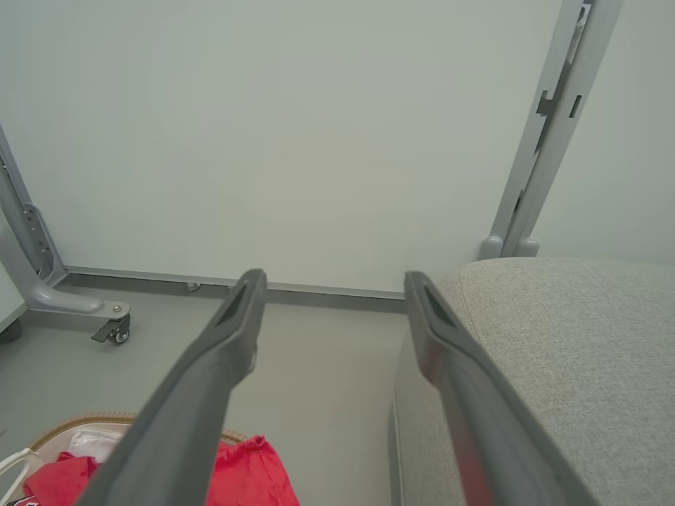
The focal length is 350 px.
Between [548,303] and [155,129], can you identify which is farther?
[155,129]

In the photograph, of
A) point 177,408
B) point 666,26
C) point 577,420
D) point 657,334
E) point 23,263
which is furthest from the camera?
point 23,263

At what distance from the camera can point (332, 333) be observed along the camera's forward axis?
76.4 centimetres

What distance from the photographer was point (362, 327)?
78.4cm

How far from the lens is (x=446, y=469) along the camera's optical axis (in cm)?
27.9

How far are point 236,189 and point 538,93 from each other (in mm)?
544

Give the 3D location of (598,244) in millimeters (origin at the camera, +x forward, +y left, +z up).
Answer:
(687, -512, 16)

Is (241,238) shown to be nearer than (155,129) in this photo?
No

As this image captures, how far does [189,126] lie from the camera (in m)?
0.599

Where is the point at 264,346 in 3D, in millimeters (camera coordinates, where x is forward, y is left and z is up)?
(713, 151, -196)

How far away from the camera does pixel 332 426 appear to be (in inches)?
22.80

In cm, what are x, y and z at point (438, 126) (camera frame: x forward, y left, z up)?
(58.7, -17.0, 21.5)

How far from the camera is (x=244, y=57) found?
53.8cm

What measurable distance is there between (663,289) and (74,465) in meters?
0.658

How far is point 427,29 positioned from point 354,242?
383mm

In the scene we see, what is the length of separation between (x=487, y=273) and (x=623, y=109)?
0.421 metres

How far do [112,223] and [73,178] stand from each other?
0.372ft

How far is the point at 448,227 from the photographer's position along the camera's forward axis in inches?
26.95

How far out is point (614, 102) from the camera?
554 mm

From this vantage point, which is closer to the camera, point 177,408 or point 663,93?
point 177,408

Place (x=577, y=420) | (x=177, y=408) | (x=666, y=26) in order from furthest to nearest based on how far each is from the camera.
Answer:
(x=666, y=26), (x=577, y=420), (x=177, y=408)

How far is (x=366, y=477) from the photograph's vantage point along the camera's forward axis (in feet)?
1.686

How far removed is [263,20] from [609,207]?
686 mm
